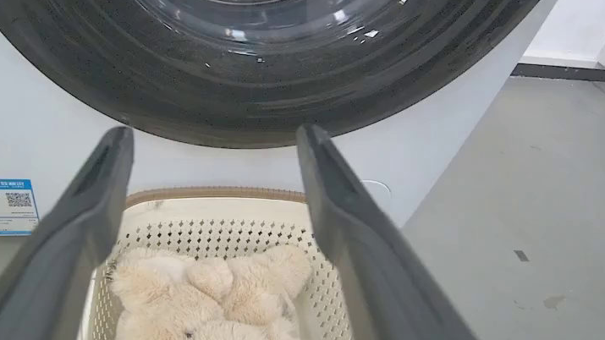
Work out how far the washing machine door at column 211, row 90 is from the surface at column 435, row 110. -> About 28.0 centimeters.
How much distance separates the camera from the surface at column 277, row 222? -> It's about 54.1 centimeters away.
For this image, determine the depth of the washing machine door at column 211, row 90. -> Depth: 38.1 centimeters.
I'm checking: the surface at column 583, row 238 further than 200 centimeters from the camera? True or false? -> false
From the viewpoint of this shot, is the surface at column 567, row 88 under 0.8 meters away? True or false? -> false
